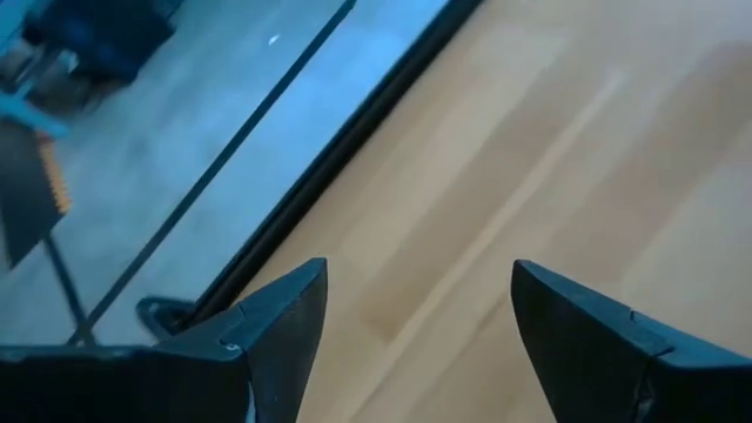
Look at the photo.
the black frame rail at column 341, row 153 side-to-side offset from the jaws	Left by 4.8cm.
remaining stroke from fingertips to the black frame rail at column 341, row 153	26.7cm.
